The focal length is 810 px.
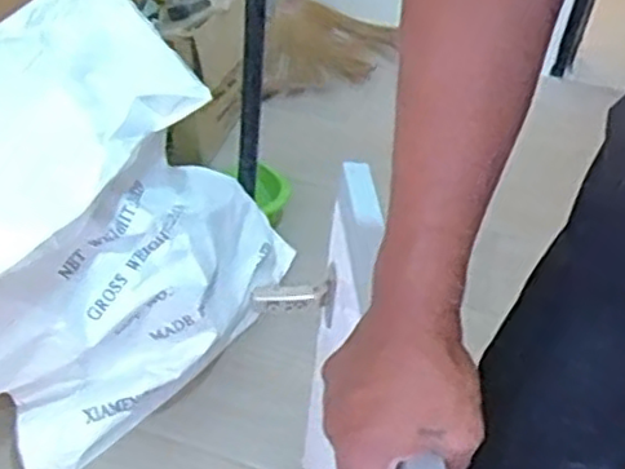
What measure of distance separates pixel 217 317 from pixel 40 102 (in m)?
0.37

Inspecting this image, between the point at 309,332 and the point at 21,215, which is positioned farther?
the point at 309,332

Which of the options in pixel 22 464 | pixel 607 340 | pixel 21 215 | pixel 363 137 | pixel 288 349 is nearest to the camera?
pixel 607 340

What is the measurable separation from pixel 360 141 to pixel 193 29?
433mm

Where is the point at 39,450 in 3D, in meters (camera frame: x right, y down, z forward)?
(-0.332, 0.262, 0.953)

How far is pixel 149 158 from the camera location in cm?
104.4

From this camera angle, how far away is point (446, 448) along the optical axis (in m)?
0.44

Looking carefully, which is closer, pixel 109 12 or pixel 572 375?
pixel 572 375

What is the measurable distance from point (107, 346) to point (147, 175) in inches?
8.99

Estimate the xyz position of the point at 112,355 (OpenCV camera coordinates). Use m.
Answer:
(-0.256, 0.156, 1.016)

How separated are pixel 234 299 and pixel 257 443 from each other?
8.03 inches

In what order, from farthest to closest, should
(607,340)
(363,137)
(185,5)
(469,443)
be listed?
(363,137) → (185,5) → (607,340) → (469,443)

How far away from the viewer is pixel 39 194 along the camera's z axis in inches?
31.31

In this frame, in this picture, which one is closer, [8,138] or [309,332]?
[8,138]

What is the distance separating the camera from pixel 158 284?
38.95 inches

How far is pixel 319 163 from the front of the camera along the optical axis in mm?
1594

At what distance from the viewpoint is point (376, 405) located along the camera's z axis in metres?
0.44

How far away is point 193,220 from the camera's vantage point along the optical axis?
102.8 cm

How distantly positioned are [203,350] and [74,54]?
1.321 ft

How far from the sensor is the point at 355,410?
450mm

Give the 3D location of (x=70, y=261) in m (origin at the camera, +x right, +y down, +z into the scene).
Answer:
(-0.285, 0.032, 0.929)

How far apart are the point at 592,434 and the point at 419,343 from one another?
194 millimetres

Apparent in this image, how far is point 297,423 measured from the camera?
1.05 metres
